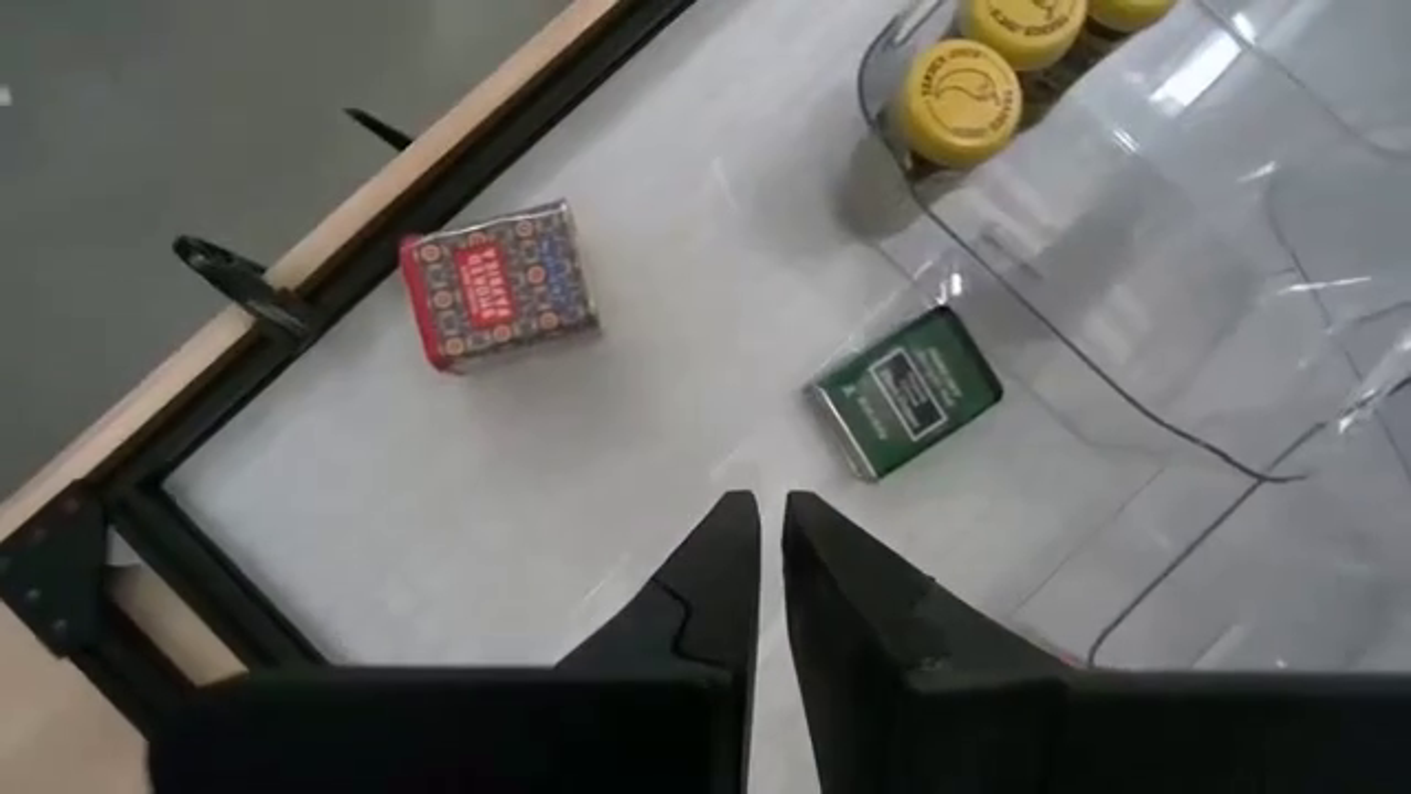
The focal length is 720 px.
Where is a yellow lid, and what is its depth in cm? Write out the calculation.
Pixel: (957, 102)
Endpoints: (940, 165), (980, 45)
Size in pixels = sqrt((980 - 940)^2 + (165 - 45)^2) = 126 px
Physical size: about 4.9 cm
Distance = focal length * physical size / size in pixels = 720 * 4.9 / 126 = 28.0 cm
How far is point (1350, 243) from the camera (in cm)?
40.6
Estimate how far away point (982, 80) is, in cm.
28.0
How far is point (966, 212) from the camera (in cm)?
39.6
